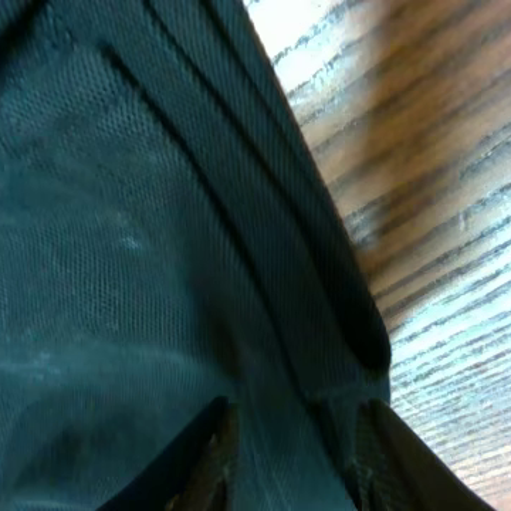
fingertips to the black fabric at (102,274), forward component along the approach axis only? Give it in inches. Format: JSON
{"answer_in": 0.6}
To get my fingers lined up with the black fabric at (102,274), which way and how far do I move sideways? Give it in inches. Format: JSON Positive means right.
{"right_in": -1.6}
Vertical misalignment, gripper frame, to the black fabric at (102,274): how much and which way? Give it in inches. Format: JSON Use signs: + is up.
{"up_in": 1.0}
